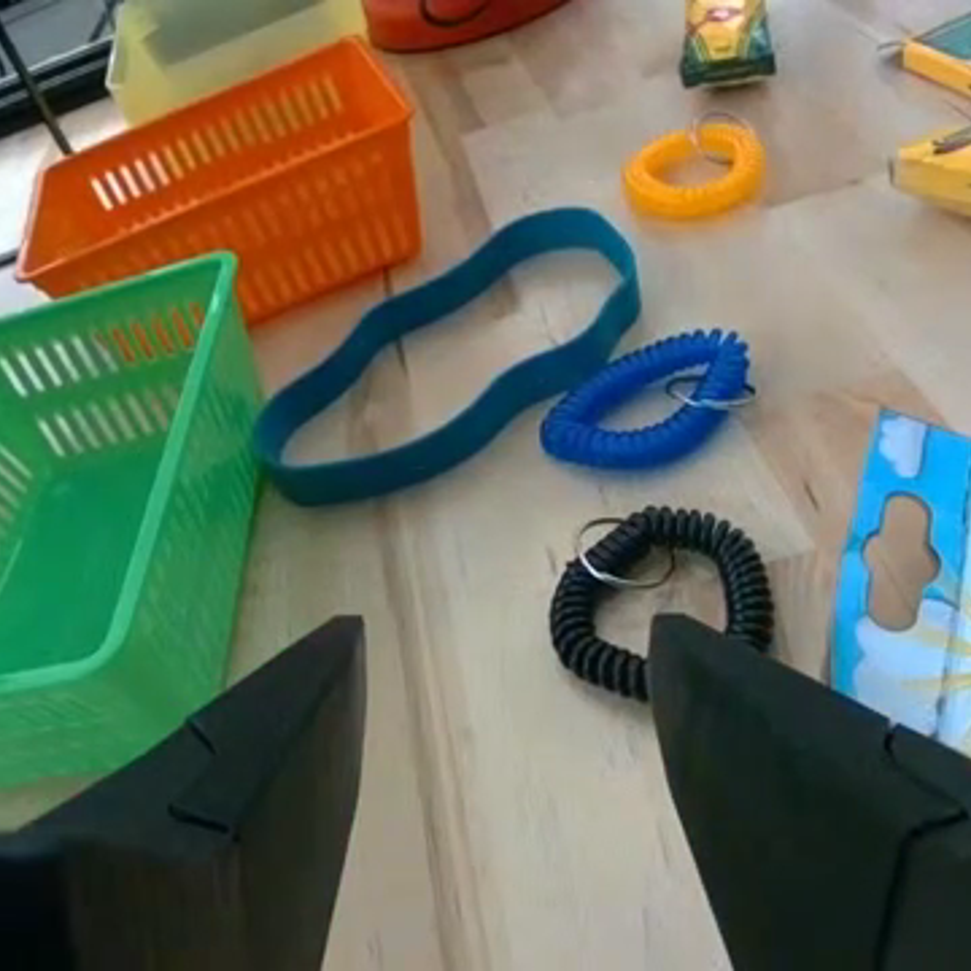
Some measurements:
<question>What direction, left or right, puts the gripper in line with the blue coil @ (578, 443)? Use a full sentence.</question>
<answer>With respect to the fingers, the blue coil @ (578, 443) is located on the right.</answer>
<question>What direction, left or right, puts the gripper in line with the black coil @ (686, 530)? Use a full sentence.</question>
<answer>With respect to the fingers, the black coil @ (686, 530) is located on the right.</answer>
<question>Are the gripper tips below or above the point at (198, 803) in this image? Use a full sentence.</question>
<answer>The gripper tips appear above the point at (198, 803) in the image.</answer>
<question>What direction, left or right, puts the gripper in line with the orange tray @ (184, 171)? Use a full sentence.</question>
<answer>With respect to the fingers, the orange tray @ (184, 171) is located on the left.</answer>
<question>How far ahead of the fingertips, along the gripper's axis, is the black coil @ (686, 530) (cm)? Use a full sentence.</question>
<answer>Measured along the approach axis, the fingertips are short of the black coil @ (686, 530) by 9.3 cm.</answer>
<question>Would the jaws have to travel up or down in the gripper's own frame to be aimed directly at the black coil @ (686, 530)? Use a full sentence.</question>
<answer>In the gripper's frame, pointing straight at the black coil @ (686, 530) requires the gripper to move down.</answer>
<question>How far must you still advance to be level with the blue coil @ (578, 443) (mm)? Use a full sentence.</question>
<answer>Along where the gripper points, the separation between its tips and the blue coil @ (578, 443) is 130 mm.</answer>
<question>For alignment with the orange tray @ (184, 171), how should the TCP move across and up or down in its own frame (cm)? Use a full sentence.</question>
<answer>In gripper coordinates, pointing the fingers straight at the orange tray @ (184, 171) calls for a shift of 12.3 cm left and 5.8 cm up.</answer>
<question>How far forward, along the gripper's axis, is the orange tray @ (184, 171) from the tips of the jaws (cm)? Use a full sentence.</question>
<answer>The approach-axis offset between the TCP and the orange tray @ (184, 171) is 31.8 cm.</answer>
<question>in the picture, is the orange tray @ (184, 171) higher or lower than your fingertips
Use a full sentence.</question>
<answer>The orange tray @ (184, 171) is higher in the picture.</answer>
